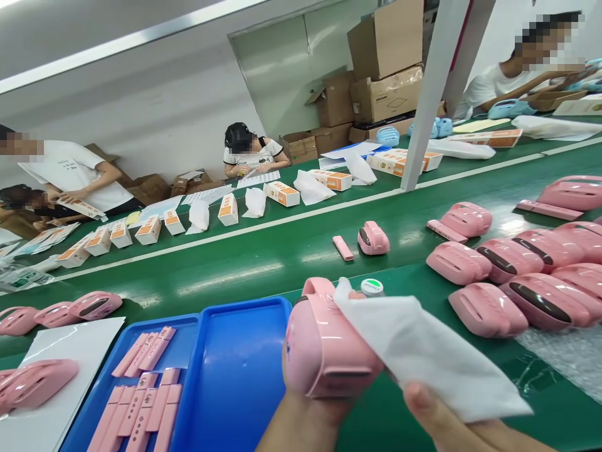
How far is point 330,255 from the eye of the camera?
68.0 cm

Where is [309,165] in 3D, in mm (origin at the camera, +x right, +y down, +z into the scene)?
(117, -1213, 3055)

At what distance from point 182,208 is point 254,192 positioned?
22.23 inches

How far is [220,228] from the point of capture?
95.7 centimetres

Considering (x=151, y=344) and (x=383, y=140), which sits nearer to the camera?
(x=151, y=344)

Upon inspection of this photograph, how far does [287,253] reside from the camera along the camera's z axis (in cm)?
70.8

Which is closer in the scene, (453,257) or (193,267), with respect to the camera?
(453,257)

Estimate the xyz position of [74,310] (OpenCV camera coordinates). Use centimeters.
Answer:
(-78.7, 39.3, 56.9)

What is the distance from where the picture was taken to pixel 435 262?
554mm

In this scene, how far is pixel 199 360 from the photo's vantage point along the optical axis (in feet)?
1.442

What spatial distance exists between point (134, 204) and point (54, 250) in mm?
669

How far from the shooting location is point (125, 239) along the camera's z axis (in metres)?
0.940

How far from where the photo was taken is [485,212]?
0.623 m

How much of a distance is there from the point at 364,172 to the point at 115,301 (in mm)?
1280

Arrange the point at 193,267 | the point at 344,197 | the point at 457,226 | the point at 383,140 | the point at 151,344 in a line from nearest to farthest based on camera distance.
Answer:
the point at 151,344
the point at 457,226
the point at 193,267
the point at 344,197
the point at 383,140

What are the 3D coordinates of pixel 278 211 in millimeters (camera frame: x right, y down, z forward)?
(-119, -97, 994)

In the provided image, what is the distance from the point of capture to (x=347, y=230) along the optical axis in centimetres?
78.4

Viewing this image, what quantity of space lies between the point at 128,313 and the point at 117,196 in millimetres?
1352

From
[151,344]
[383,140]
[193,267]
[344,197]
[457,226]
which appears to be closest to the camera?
[151,344]

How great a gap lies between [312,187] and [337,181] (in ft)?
0.397

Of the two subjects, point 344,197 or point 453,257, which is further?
point 344,197

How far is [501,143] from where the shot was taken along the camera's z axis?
3.493 ft

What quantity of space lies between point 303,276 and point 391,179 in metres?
0.817
